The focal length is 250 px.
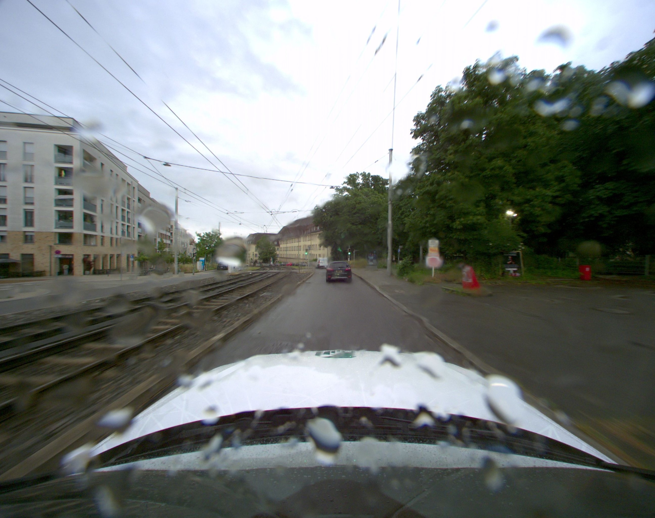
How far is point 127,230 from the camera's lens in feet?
169

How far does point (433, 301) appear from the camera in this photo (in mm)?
8096

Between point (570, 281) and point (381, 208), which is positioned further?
point (381, 208)

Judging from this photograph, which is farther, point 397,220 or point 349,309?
point 397,220

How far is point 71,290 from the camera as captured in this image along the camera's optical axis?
50.8 feet

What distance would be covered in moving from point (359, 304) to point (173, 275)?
1169 inches

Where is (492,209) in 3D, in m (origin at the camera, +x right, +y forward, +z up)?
(9.86, 15.03, 2.94)

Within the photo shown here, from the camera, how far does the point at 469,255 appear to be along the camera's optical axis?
46.4 feet

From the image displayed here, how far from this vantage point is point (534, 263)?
16.3 metres

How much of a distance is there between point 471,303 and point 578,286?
7.29 meters

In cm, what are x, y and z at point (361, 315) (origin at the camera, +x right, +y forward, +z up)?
(80, 660, -153)

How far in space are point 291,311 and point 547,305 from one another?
7.58 metres

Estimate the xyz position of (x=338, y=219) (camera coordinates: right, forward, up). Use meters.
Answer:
(1.43, 53.49, 8.25)

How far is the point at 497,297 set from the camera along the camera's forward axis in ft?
28.3

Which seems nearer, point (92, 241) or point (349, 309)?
point (349, 309)

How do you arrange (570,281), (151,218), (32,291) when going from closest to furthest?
(570,281) → (32,291) → (151,218)

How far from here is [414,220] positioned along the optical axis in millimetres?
18301

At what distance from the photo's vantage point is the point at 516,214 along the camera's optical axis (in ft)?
48.1

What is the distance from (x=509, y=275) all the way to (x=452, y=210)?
4.73 metres

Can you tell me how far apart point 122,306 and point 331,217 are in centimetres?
4913

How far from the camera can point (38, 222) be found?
32496 millimetres

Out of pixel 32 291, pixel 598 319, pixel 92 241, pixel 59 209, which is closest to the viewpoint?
pixel 598 319

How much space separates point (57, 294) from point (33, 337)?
11.8 metres
